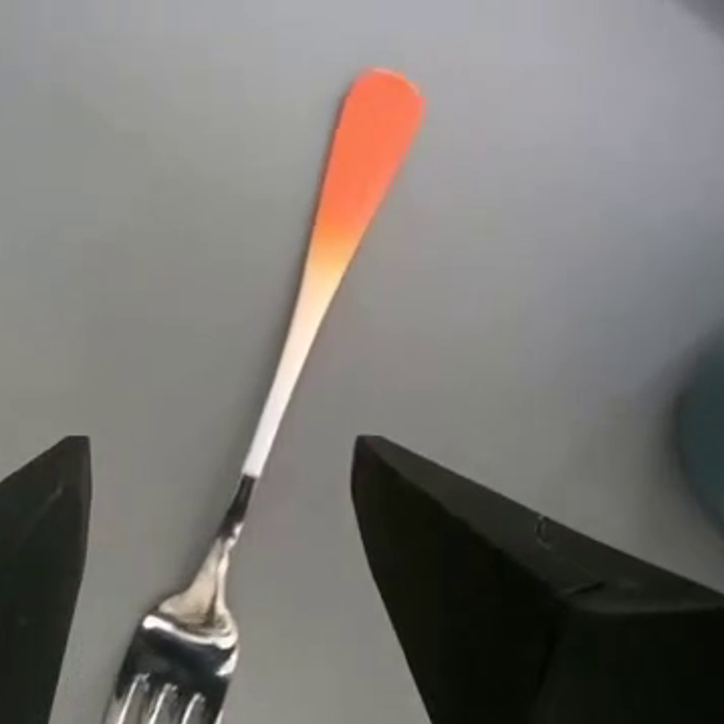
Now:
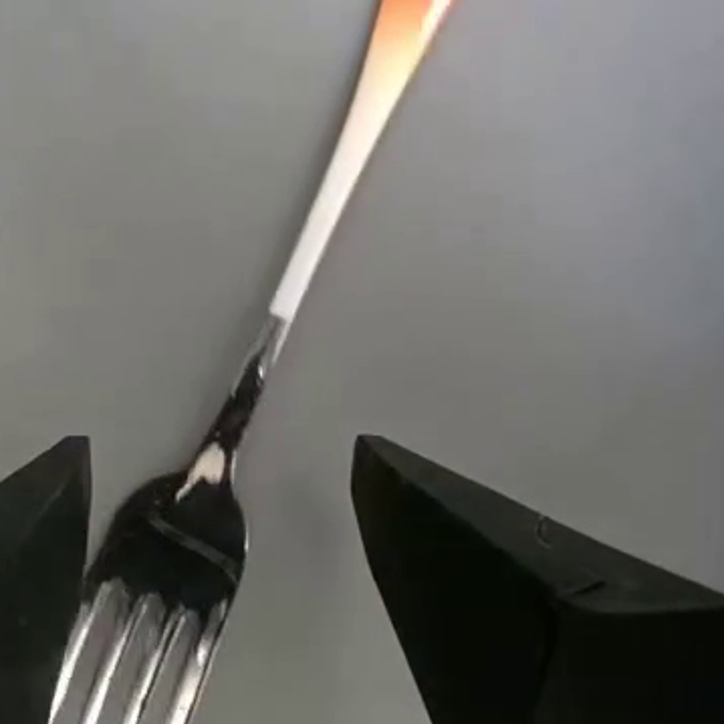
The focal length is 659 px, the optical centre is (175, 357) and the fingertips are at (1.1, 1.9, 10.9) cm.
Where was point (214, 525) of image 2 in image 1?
[211, 626]
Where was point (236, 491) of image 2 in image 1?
[227, 600]
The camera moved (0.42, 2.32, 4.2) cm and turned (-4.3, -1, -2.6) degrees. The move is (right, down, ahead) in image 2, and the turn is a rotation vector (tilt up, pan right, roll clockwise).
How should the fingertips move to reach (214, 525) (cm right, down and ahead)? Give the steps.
Same point in image 1: (211, 626)
Lens distortion: small
Corrected for the turn = (211, 626) rotated by (4.3, 1, 2.6) degrees = (211, 572)
Parallax in y = 572 - 525 = 47 px
Pixels from centre = 572 - 357 = 215 px
Depth = (focal length · move down - pixels from centre · move ahead) / parallax = (659 · 2.32 - 215 · 4.2) / 47 = (1528.88 - 903) / 47 = 625.88 / 47 = 13.3 cm
Right of the camera = (x - centre x) · depth / focal length = (214 - 175) · 13.3 / 659 = 0.8 cm
Down from the camera = (y - centre y) · depth / focal length = (525 - 357) · 13.3 / 659 = 3.4 cm
Offset = (right, down, depth) - fingertips = (0.8, 3.4, 13.3) - (1.1, 1.9, 10.9) = (-0.3, 1.5, 2.4) cm
Is that point where the fingertips would close? no
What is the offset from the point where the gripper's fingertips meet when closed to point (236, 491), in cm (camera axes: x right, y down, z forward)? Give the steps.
Same point in image 1: (227, 600)
Lens distortion: small
Corrected for the turn = (227, 600) rotated by (4.3, 1, 2.6) degrees = (227, 548)
Parallax in y = 548 - 491 = 57 px
Pixels from centre = 548 - 357 = 191 px
Depth = (focal length · move down - pixels from centre · move ahead) / parallax = (659 · 2.32 - 191 · 4.2) / 57 = (1528.88 - 802.2) / 57 = 726.68 / 57 = 12.7 cm
Right of the camera = (x - centre x) · depth / focal length = (236 - 175) · 12.7 / 659 = 1.2 cm
Down from the camera = (y - centre y) · depth / focal length = (491 - 357) · 12.7 / 659 = 2.6 cm
Offset = (right, down, depth) - fingertips = (1.2, 2.6, 12.7) - (1.1, 1.9, 10.9) = (0.1, 0.7, 1.8) cm
Is that point where the fingertips would close? maybe
